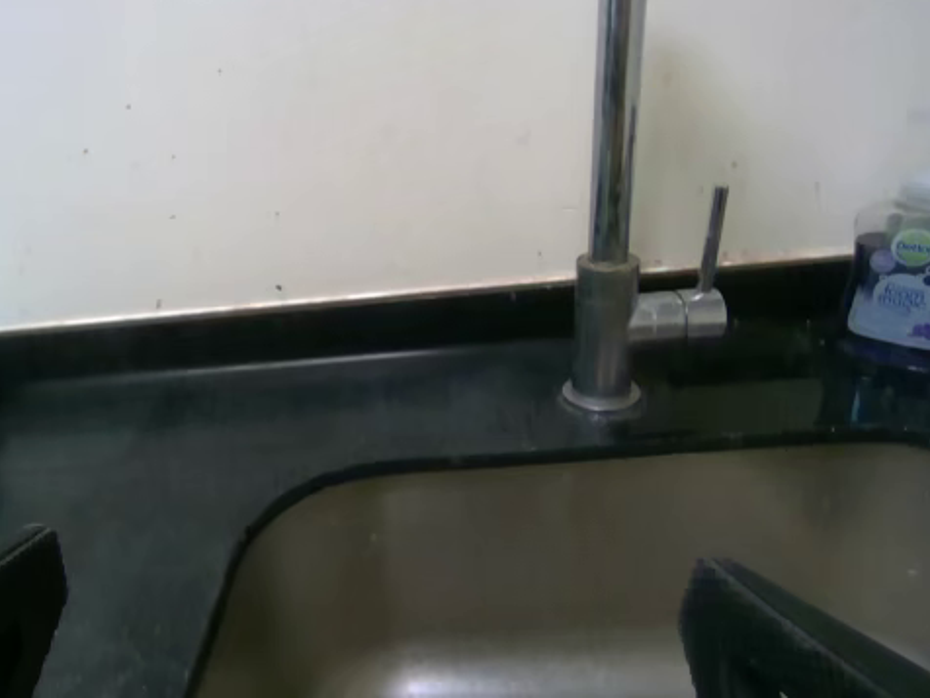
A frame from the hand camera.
If one sentence says the soap bottle seen at (923, 268) is not left of centre and another says the soap bottle seen at (923, 268) is not right of centre, which sentence is correct, the second or the first?

the first

Interpolating halfway from the soap bottle seen at (923, 268) toward the faucet seen at (610, 208), is the new point to the left or right of where you started?

left

Should a rope on the faucet seen at (610, 208) be pulled rightwards to centre it in the frame?

no

